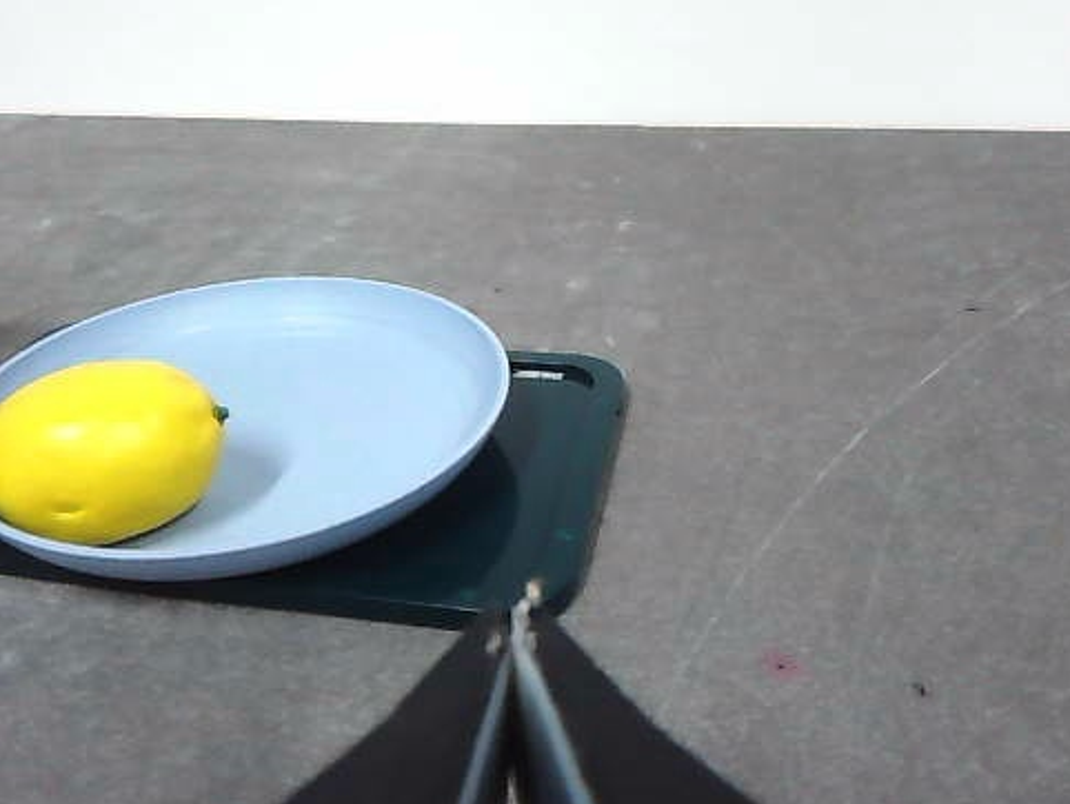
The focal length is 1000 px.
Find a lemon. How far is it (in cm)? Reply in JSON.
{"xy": [98, 451], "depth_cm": 30.1}
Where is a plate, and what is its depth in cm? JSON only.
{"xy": [369, 385], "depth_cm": 40.0}
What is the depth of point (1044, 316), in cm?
45.7
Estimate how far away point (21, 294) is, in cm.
51.7
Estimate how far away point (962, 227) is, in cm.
54.7
